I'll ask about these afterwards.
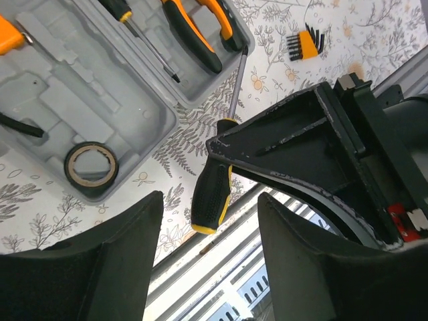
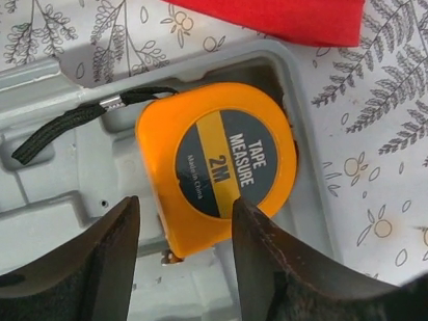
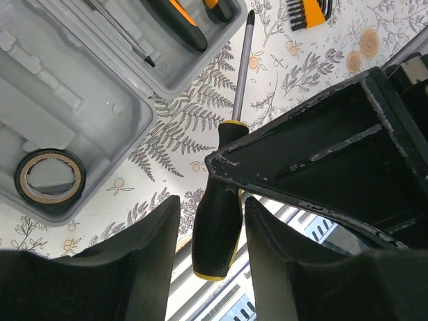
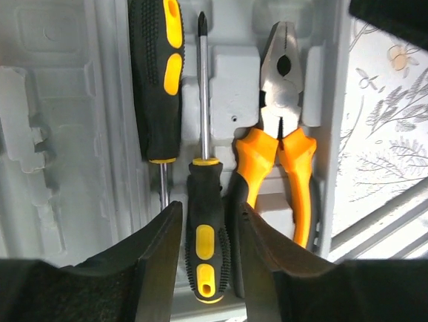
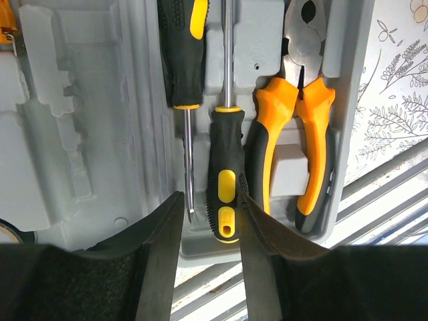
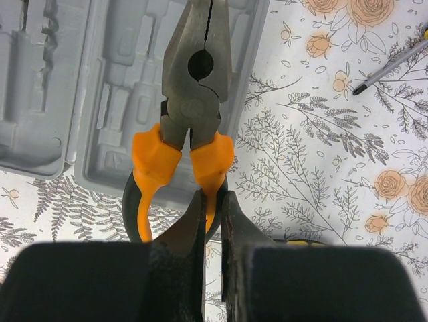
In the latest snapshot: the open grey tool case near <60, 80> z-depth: 21 cm
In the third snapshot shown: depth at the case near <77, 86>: 21 cm
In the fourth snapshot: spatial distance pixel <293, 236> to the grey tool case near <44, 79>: 17 cm
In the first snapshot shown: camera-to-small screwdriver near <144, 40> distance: 25 cm
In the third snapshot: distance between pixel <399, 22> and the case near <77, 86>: 44 cm
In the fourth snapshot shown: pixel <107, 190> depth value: 15 cm
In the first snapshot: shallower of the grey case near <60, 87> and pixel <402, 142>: Pixel <402, 142>
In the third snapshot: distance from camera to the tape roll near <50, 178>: 20 cm
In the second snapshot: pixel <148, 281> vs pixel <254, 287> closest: Pixel <254, 287>
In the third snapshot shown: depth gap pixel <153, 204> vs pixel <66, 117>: 5 cm
